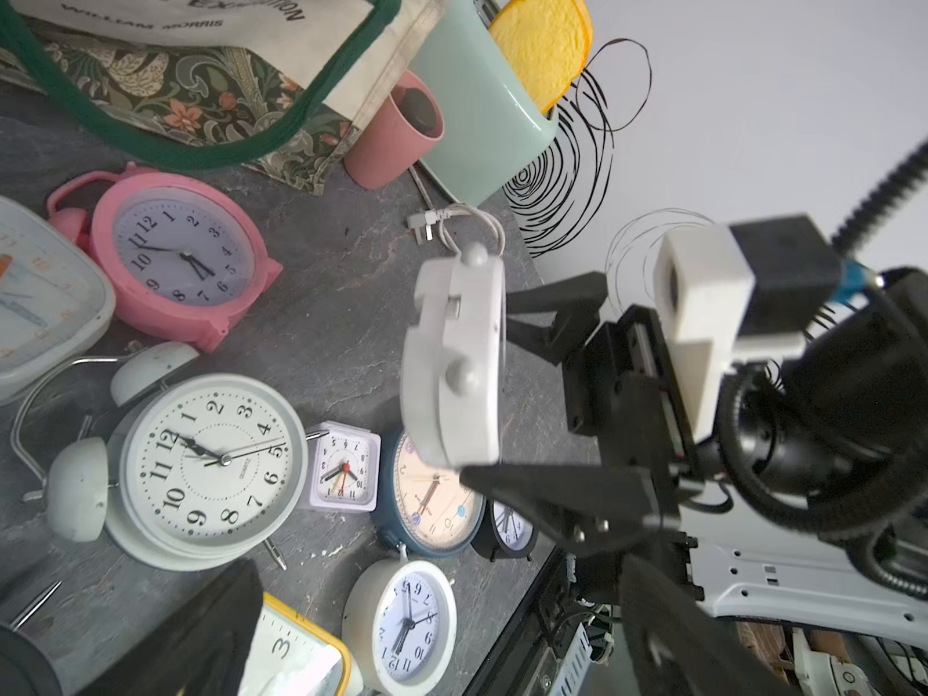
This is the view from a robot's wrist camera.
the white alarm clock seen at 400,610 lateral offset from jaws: 3.2 cm left
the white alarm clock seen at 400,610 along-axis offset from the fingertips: 12.7 cm
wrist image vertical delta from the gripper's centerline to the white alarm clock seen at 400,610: 22.2 cm down
